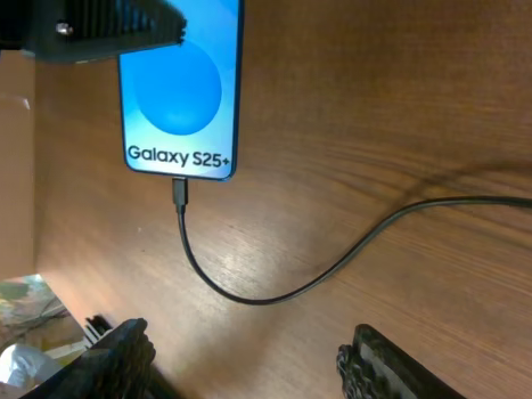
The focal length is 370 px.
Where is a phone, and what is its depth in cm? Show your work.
Location: (179, 79)
Endpoints: (119, 84), (238, 90)
Size in pixels = √((238 - 119)² + (90 - 84)²) = 119 px
Real size ≈ 7.3 cm
Depth = focal length · real size / size in pixels = 370 · 7.3 / 119 = 22.7 cm
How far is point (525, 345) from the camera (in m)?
0.207
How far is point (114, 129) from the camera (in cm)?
54.0
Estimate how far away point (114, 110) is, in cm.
53.6
